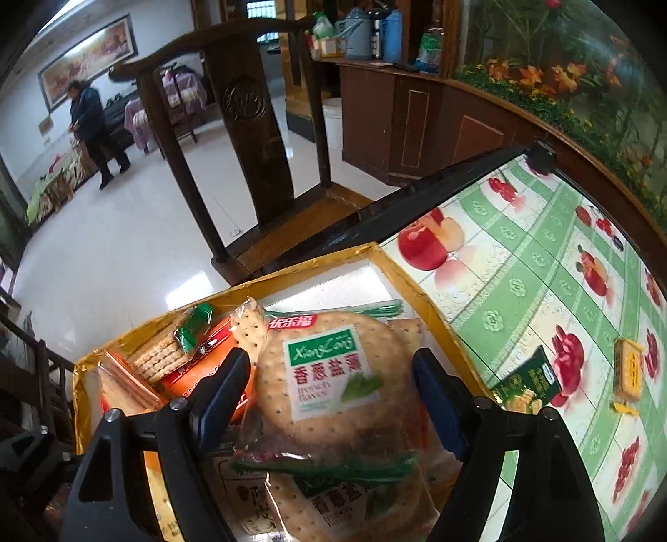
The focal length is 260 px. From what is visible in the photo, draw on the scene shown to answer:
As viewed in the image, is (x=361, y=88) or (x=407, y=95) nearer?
(x=407, y=95)

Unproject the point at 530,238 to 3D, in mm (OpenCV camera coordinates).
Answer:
(250, -55, 248)

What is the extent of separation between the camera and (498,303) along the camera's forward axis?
0.669 feet

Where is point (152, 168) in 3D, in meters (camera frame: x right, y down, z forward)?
(-1.802, -1.148, 1.952)

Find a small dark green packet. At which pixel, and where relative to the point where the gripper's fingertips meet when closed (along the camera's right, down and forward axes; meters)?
(527, 381), offset (0.161, 0.046, 0.024)

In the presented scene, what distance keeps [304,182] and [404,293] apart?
1.508m

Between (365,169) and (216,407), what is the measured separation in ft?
5.441

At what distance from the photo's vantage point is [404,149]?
1.244m

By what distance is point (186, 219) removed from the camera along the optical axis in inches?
56.23

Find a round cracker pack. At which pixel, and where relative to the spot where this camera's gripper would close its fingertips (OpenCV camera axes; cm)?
(329, 375), offset (-0.2, 0.4, -2.2)

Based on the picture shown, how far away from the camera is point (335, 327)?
12.7 cm

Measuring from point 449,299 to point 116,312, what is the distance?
1.571m

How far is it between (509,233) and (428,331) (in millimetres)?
196

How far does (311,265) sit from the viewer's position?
0.186 metres

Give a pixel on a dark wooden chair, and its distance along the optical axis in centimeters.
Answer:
[246, 108], 41.1 centimeters

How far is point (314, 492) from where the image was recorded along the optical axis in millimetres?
87

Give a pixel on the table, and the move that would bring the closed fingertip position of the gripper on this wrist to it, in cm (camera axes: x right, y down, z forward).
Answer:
[542, 266], offset (24.6, -5.4, 9.5)

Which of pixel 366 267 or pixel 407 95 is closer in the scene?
pixel 366 267

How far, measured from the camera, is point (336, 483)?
89 millimetres

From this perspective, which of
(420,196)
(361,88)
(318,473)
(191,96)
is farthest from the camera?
(191,96)

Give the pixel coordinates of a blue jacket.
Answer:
(92, 125)

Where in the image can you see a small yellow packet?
(628, 371)

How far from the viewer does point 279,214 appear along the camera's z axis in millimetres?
629
